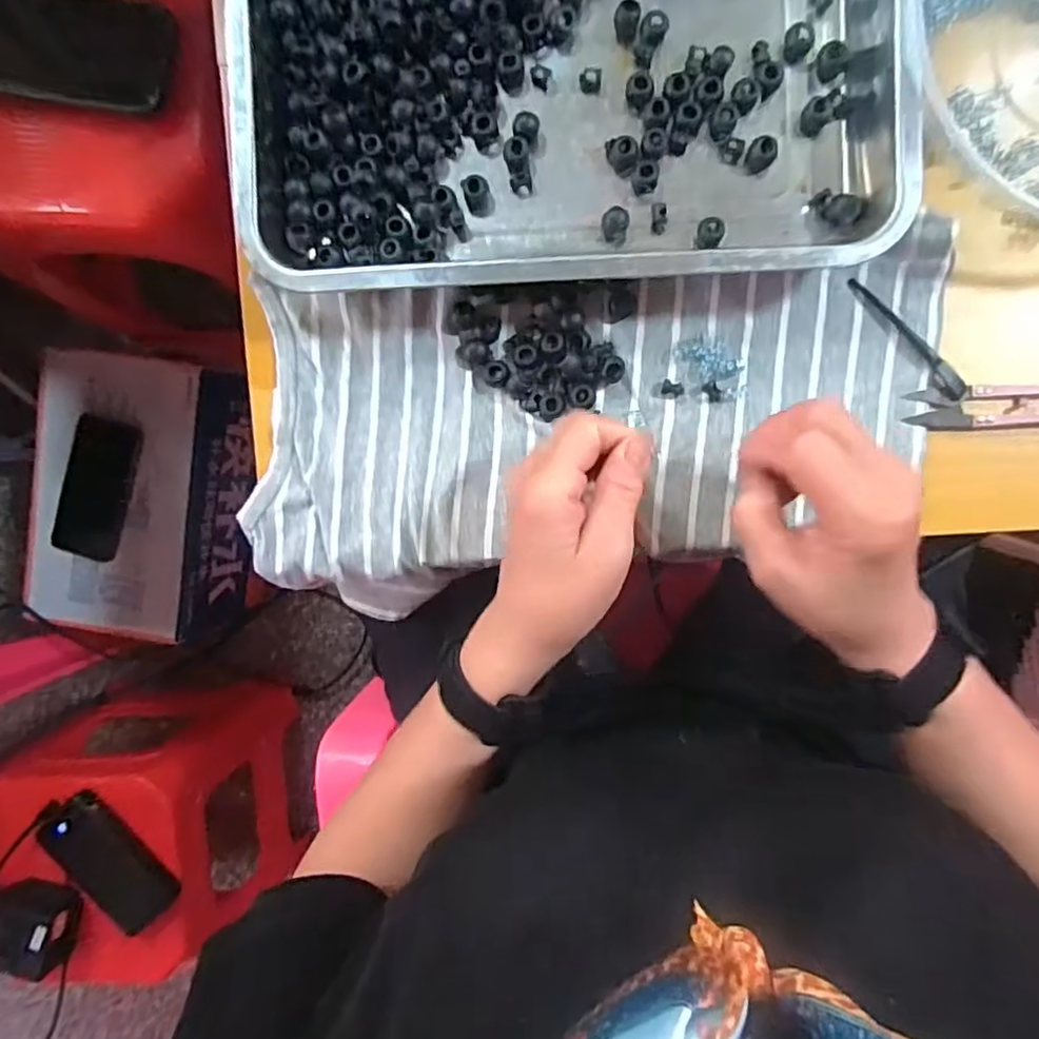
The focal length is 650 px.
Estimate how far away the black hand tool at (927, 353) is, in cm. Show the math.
Opposite edges: (855, 279), (959, 401)
Real size parallel to the image plane ≈ 8.9 cm
Size in the image = √((959 − 855)² + (401 − 279)²) = 160 px
Distance from the camera = focal length × real size / size in the image = 650 × 8.9 / 160 = 36.2 cm
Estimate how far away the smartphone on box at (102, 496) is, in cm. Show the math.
Opposite edges: (114, 419), (80, 557)
Real size parallel to the image plane ≈ 16.8 cm
Size in the image = √((114 − 80)² + (557 − 419)²) = 142 px
Distance from the camera = focal length × real size / size in the image = 650 × 16.8 / 142 = 76.9 cm
